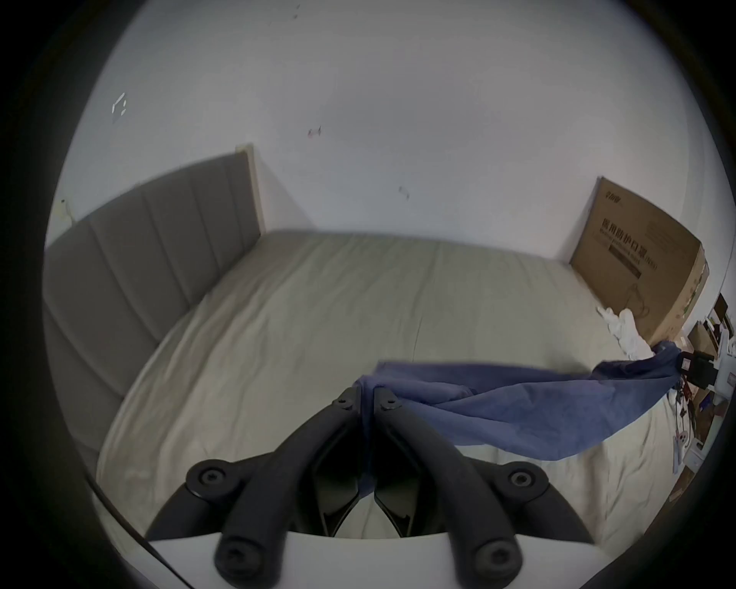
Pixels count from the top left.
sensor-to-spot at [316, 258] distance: 652 mm
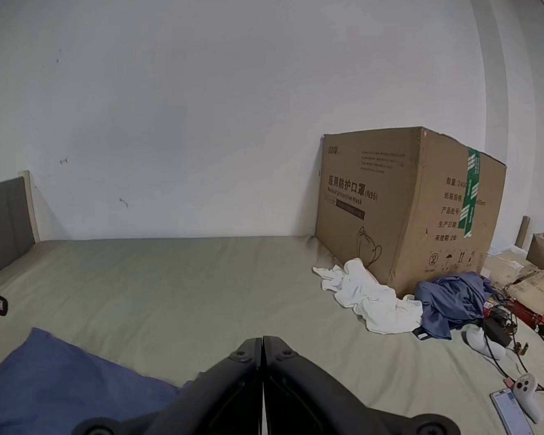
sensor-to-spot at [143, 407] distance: 248 mm
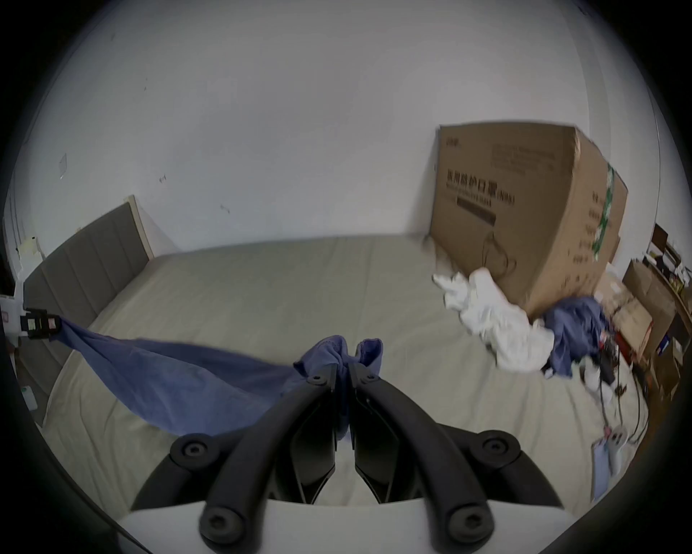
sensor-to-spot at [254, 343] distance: 386 mm
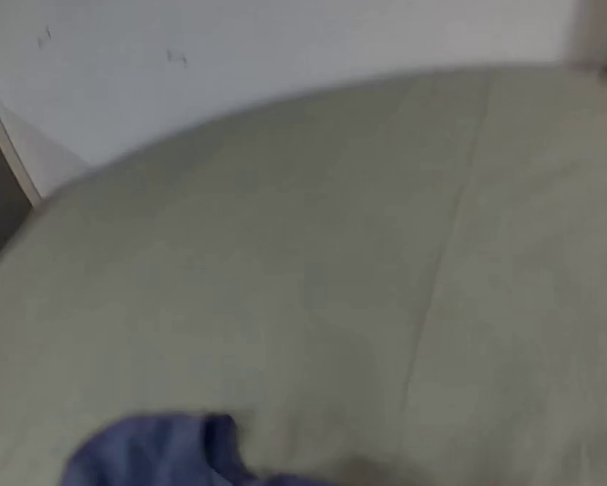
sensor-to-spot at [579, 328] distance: 177 mm
